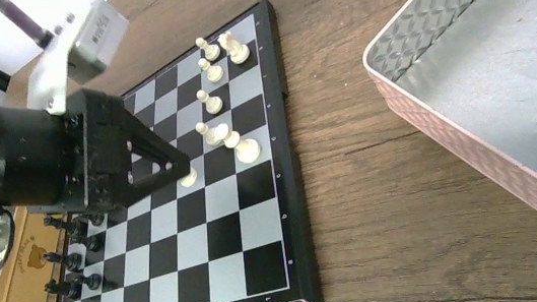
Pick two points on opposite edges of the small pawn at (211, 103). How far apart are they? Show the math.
Physical size ≈ 2.3 cm
Edges: (197, 97), (221, 108)
Size in pixels = √((221 - 197)² + (108 - 97)²) = 26 px
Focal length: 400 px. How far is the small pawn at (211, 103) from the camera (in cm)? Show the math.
Distance from the camera = focal length · physical size / size in pixels = 400 · 2.3 / 26 = 35.4 cm
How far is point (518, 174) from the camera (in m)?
0.17
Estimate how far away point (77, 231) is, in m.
0.41
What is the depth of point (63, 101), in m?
0.23
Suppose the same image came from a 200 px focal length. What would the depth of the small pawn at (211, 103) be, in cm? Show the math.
Distance from the camera = focal length · physical size / size in pixels = 200 · 2.3 / 26 = 17.7 cm
